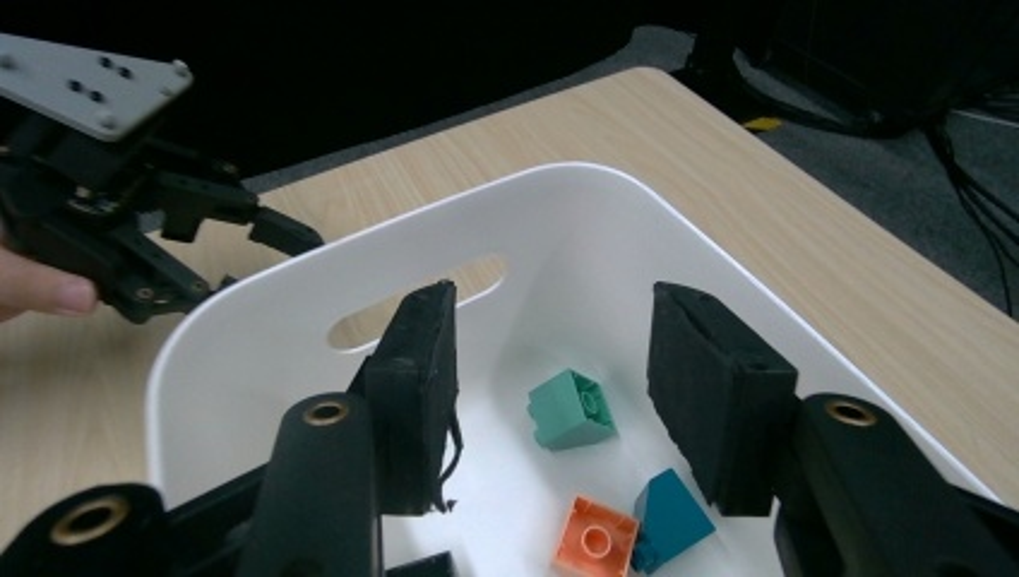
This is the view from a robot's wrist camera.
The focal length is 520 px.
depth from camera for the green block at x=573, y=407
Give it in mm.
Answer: 265 mm.
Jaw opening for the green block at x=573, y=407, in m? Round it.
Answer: 0.04 m.
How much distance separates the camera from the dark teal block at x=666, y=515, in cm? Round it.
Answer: 23 cm.
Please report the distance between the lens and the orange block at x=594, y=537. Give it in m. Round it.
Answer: 0.24 m.
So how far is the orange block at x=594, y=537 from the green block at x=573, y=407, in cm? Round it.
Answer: 6 cm.
